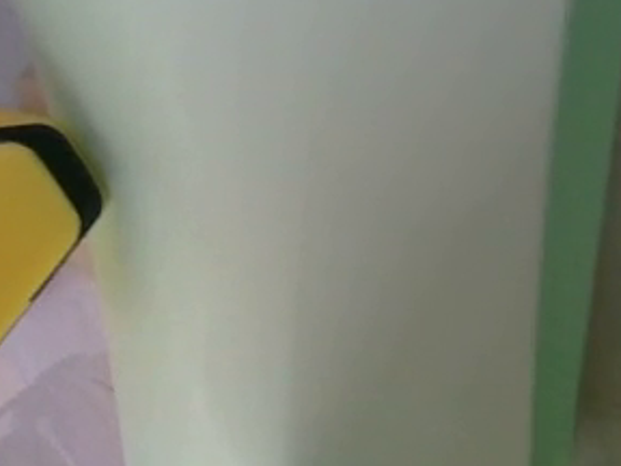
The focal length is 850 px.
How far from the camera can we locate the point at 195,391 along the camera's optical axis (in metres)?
0.146

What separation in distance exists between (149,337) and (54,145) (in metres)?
0.040

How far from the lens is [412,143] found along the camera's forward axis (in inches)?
3.47

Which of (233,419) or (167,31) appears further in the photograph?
(233,419)

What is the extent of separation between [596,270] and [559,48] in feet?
0.063

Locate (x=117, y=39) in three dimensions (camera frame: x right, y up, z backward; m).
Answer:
(-0.026, 0.026, -0.118)

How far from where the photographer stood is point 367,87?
9.0 cm

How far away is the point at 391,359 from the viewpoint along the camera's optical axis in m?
0.105

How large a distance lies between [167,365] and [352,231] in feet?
0.202

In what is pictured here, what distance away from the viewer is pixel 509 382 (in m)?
0.091

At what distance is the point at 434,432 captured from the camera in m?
0.105

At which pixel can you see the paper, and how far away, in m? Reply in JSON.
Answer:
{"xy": [313, 152], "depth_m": 0.100}

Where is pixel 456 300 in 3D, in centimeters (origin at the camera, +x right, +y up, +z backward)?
(1.6, -0.8, -9.2)

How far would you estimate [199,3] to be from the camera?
10.4 centimetres

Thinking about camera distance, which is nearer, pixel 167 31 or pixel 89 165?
pixel 167 31

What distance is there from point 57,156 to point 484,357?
6.7 cm

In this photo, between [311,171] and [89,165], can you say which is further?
[89,165]

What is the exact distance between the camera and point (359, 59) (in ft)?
0.293
